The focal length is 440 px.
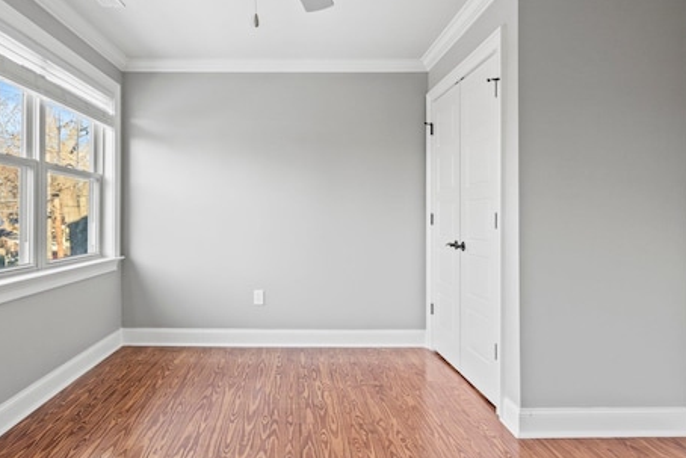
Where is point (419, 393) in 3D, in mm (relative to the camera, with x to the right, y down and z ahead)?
(475, 1060, 2925)

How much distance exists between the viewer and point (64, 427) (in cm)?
223

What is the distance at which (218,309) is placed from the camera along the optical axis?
3.76m

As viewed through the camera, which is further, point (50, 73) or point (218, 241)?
point (218, 241)

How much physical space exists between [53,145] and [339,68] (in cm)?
234

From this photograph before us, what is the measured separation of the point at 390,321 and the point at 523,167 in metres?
1.96

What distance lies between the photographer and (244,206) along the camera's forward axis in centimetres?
376

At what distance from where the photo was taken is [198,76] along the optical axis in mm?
3673

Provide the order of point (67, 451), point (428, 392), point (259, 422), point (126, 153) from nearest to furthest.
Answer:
point (67, 451), point (259, 422), point (428, 392), point (126, 153)

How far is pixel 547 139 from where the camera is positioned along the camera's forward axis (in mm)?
2410

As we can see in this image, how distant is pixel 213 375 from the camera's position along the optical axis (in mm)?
3057

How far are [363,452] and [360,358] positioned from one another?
4.65ft

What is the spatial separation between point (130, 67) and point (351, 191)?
222cm

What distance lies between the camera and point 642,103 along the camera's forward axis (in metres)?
2.44

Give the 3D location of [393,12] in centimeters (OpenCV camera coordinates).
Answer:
(33, -145, 293)

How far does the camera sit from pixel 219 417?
2431 millimetres

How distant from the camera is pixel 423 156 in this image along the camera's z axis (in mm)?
3901

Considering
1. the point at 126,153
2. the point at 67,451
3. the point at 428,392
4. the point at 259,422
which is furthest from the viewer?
the point at 126,153

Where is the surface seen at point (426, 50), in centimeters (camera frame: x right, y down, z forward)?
(67, -147, 364)

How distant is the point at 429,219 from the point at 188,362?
2.30m

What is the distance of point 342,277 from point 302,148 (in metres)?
1.18

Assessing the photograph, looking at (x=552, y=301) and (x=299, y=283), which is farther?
(x=299, y=283)

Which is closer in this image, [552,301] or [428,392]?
[552,301]
